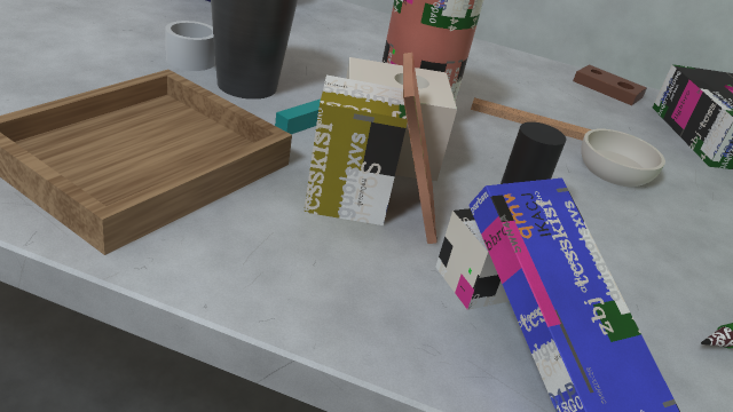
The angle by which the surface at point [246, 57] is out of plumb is 7°.
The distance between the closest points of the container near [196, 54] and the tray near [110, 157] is 5.4 centimetres.
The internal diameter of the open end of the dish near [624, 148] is 5.9 centimetres.
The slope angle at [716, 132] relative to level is 90°.
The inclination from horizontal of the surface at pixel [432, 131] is 90°.
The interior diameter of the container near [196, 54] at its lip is 3.4 centimetres.
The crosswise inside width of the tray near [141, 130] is 10.7 centimetres.
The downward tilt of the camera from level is 34°.
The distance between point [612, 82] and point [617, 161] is 16.7 centimetres.
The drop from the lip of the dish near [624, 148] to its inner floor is 1.7 centimetres.
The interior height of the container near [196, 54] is 2.1 centimetres.
